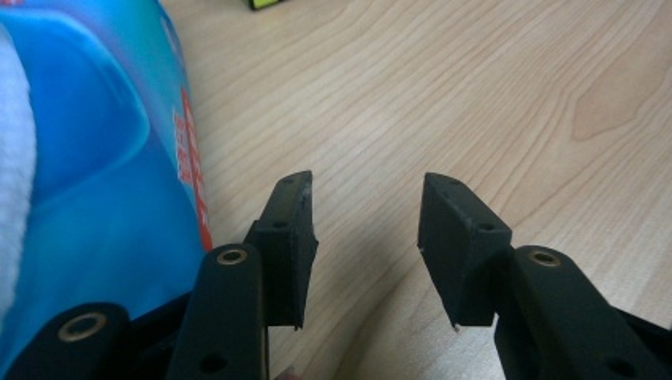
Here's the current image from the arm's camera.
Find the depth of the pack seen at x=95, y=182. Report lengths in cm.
Depth: 7.8 cm.
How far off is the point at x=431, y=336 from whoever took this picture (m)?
Approximately 0.109 m.
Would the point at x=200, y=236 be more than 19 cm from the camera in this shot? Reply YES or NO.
NO
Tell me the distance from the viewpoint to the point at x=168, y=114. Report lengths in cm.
Approximately 10.1 cm.
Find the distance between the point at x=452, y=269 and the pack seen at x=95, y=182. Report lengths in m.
It's about 0.085 m.
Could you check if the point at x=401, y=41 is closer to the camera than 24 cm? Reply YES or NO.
YES
